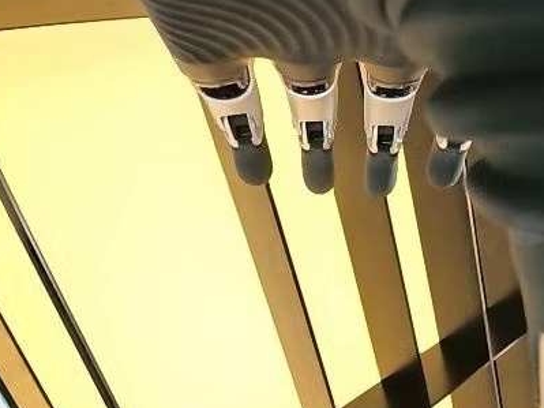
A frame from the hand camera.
Question: Compute the depth of the surface at <272, 0> in camera coordinates. Answer in inches.
Answer: 2.9 in

Question: How far back from the lens is the surface at <184, 29>? Answer in inches.
Answer: 3.5 in

Question: The surface at <480, 143> or the surface at <330, 81>, farther from camera?
Answer: the surface at <330, 81>

